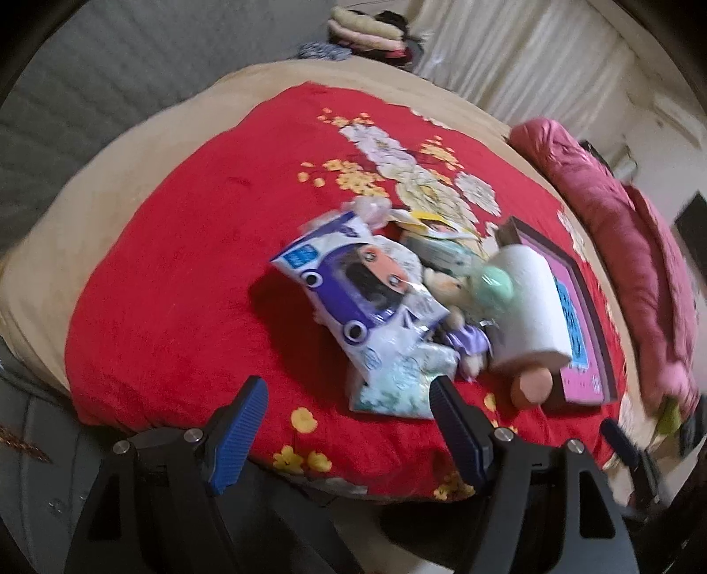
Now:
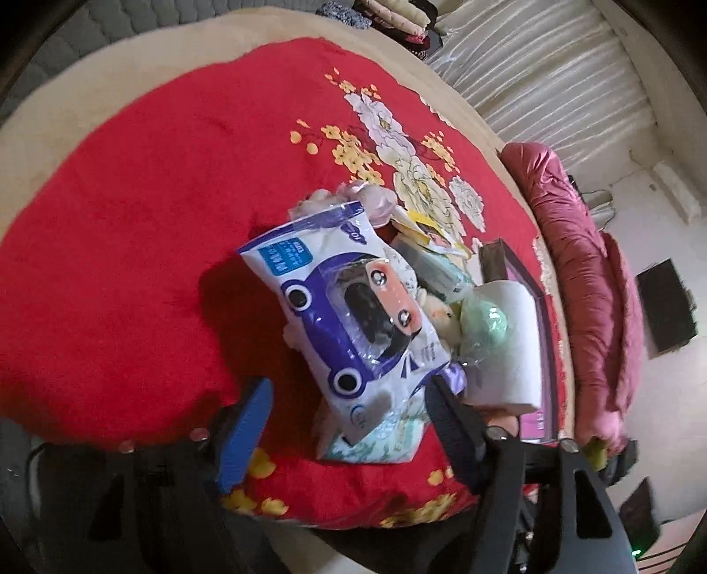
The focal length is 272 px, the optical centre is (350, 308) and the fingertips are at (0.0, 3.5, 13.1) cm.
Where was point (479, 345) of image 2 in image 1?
[489, 304]
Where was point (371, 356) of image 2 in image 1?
[371, 311]
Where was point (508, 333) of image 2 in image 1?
[517, 288]
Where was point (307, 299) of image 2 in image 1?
[318, 279]
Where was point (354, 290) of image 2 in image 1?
[352, 268]
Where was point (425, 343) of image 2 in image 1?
[419, 299]
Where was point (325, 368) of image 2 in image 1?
[338, 324]
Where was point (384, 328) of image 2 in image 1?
[378, 289]
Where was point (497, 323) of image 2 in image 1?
[497, 279]
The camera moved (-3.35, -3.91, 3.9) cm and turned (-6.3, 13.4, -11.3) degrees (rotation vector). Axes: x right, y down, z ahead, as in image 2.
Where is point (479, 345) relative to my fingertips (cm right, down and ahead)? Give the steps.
In image 1: (489, 304)
Lens distortion: small
With the camera's turn undone = (489, 304) rotated by (6.3, -13.4, 11.3) degrees = (418, 295)
Shift in x = 418 - 479 = -61 px
Pixels from centre = 418 - 350 = 68 px
Depth = (focal length * move right - pixels from centre * move ahead) / shift = (272 * (-3.35) - 68 * 3.9) / (-61) = (-911.2 - 265.2) / (-61) = -1176.4 / (-61) = 19.3 cm
Right of the camera ≈ 10.0 cm
Down from the camera ≈ 2.8 cm
From the fingertips = (right, down, depth) - fingertips = (10.0, 2.8, 19.3) - (0.0, 3.5, 13.1) = (10.0, -0.7, 6.2) cm
Would closing now pinch that exact spot? no
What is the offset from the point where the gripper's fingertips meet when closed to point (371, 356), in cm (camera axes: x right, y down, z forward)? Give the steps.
In image 1: (371, 311)
Lens distortion: small
With the camera's turn undone = (371, 311) rotated by (6.3, -13.4, 11.3) degrees = (309, 279)
Shift in y = 279 - 356 = -77 px
Pixels from centre = 279 - 308 = -29 px
Depth = (focal length * move down - pixels from centre * move ahead) / shift = (272 * (-3.91) - (-29) * 3.9) / (-77) = (-1063.52 - (-113.1)) / (-77) = -950.42 / (-77) = 12.3 cm
Right of the camera = (x - centre x) * depth / focal length = (371 - 350) * 12.3 / 272 = 0.9 cm
Down from the camera = (y - centre y) * depth / focal length = (356 - 308) * 12.3 / 272 = 2.2 cm
From the fingertips = (right, down, depth) - fingertips = (0.9, 2.2, 12.3) - (0.0, 3.5, 13.1) = (0.9, -1.3, -0.8) cm
Would closing now pinch that exact spot? maybe
